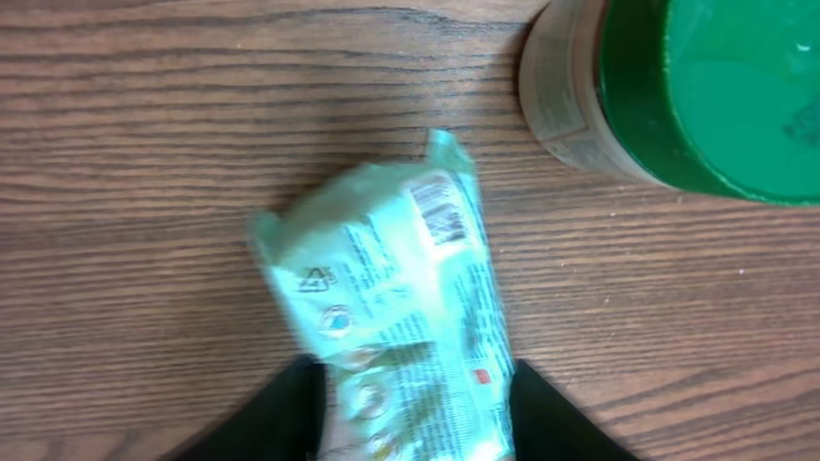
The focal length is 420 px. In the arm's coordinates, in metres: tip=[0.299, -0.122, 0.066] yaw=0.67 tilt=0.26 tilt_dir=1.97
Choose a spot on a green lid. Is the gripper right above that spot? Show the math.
Green lid: at (710, 76)
Where the gripper would land: (402, 326)
Error right in the picture ~ 0.053 m
Error up in the picture ~ 0.065 m
Picture right, in the arm's axes = (cos(yaw), sin(yaw)) = (cos(0.67), sin(0.67)) = (0.784, 0.621)
Picture up, in the arm's axes = (-sin(yaw), cos(yaw)) = (-0.621, 0.784)
Move = error right * picture right + error up * picture up = 0.053 * (0.784, 0.621) + 0.065 * (-0.621, 0.784) = (0.001, 0.084) m
Goal = tip + move = (0.299, -0.122) + (0.001, 0.084) = (0.300, -0.038) m
Length of the move = sqrt(0.001**2 + 0.084**2) = 0.084 m
Lined up (within 0.02 m)? 0.084 >= 0.02, so no
